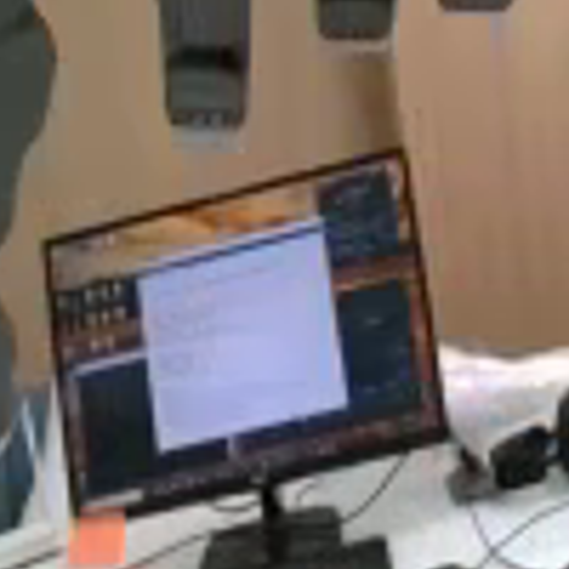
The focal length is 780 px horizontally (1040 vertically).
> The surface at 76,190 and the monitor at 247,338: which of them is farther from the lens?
The surface at 76,190 is further away.
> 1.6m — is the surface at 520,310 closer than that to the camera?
No.
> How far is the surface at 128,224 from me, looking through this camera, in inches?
Roughly 44.4in.
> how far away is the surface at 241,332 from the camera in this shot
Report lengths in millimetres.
1102mm.
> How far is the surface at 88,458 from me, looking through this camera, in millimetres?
Looks like 1103mm.
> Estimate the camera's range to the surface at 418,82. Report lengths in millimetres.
2606mm, roughly.
